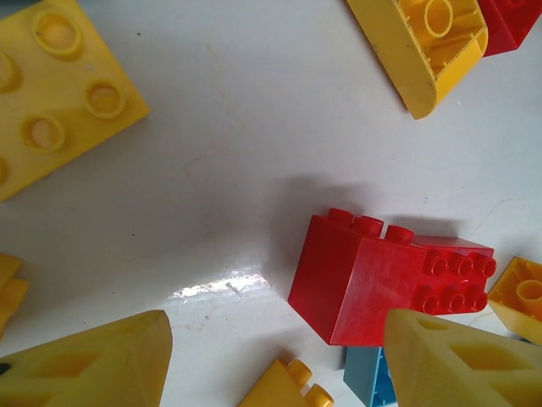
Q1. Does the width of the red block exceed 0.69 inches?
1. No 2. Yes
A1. 2

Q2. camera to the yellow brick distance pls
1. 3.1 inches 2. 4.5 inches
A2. 1

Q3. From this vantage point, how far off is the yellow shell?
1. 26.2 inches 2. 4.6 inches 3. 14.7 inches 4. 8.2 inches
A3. 2

